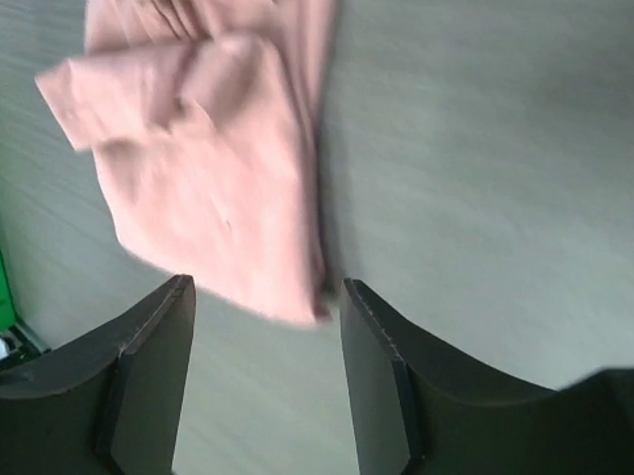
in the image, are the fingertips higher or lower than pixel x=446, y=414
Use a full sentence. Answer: In the image, the fingertips appear higher than pixel x=446, y=414.
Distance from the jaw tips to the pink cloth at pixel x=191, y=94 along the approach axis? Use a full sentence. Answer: In the gripper's forward direction, the gap from the tips to the pink cloth measures 121 mm.
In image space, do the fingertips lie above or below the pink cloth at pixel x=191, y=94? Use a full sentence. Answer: In the image, the fingertips are below the pink cloth at pixel x=191, y=94.
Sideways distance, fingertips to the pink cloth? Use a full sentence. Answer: The lateral move that lines the hand up with the pink cloth is 37 mm left.
